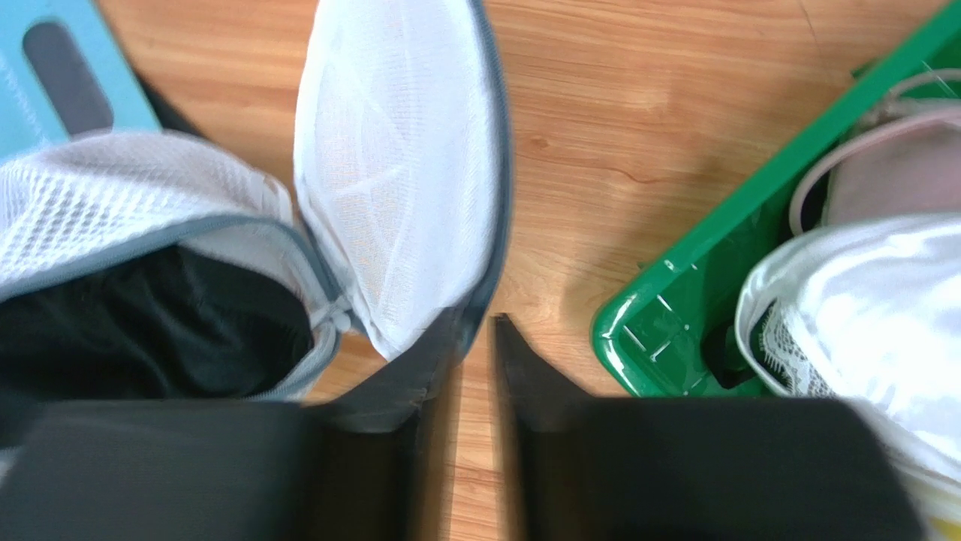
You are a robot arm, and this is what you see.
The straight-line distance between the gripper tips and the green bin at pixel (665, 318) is 155 millimetres.
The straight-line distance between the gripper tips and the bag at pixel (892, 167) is 210 millimetres.
